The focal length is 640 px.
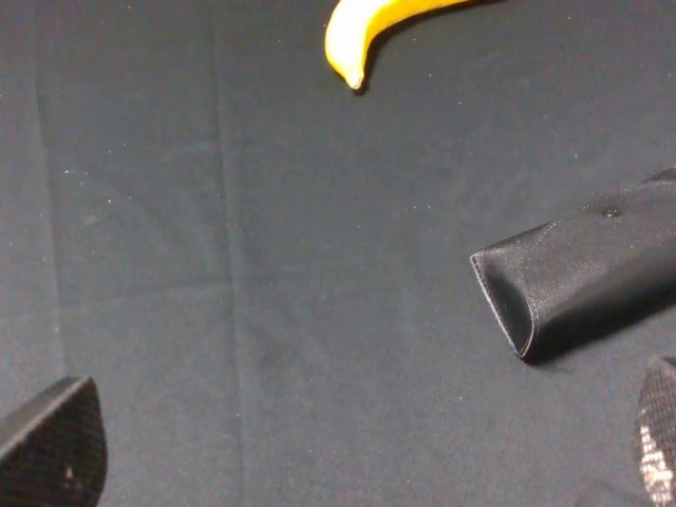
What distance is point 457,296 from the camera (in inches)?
15.30

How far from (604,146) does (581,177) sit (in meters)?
0.034

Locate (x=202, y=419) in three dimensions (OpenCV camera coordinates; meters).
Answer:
(-0.073, 0.092, 0.351)

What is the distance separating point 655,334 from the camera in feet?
1.230

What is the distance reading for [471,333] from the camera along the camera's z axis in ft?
1.234

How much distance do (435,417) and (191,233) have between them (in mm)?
189

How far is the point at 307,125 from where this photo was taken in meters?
0.460

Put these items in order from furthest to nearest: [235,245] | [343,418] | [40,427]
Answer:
[235,245], [343,418], [40,427]

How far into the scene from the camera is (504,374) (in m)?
0.363

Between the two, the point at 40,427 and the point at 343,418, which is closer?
the point at 40,427

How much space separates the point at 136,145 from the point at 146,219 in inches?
2.52

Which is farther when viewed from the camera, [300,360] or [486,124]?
[486,124]

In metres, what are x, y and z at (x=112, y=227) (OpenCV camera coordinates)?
(-0.145, -0.014, 0.416)

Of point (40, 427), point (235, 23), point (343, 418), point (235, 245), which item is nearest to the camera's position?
point (40, 427)

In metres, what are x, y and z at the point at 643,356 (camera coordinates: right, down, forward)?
(0.174, 0.060, 0.368)

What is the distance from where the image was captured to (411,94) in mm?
474

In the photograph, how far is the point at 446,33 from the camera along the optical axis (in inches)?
19.94

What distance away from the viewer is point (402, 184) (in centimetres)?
43.2

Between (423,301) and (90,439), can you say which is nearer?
(90,439)

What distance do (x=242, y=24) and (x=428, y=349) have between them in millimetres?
304

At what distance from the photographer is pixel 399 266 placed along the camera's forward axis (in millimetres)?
399

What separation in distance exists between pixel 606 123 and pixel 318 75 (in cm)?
21.1

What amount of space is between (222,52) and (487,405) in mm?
327
